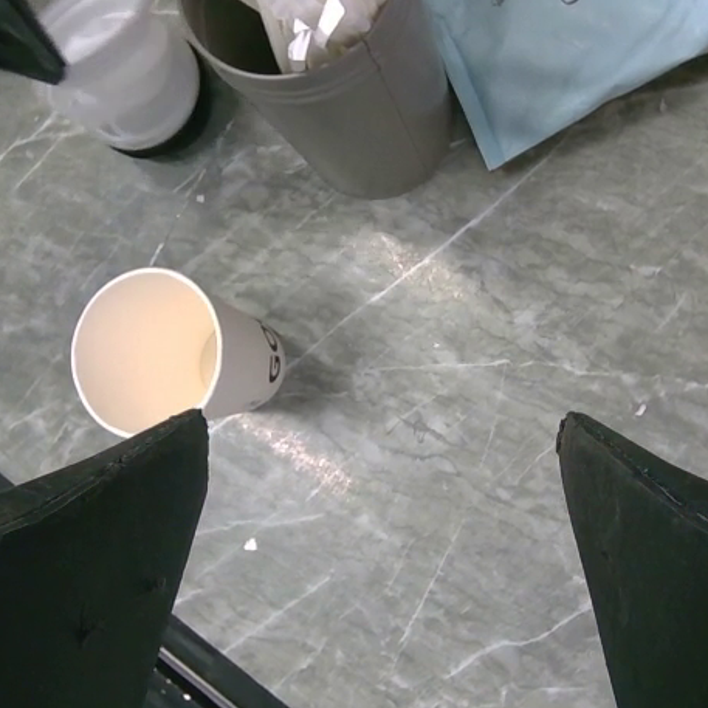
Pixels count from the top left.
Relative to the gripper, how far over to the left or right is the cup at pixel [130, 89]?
left by 17.1cm

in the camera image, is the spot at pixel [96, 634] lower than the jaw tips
yes

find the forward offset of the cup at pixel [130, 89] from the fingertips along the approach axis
29.0cm

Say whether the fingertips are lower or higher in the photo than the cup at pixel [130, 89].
lower

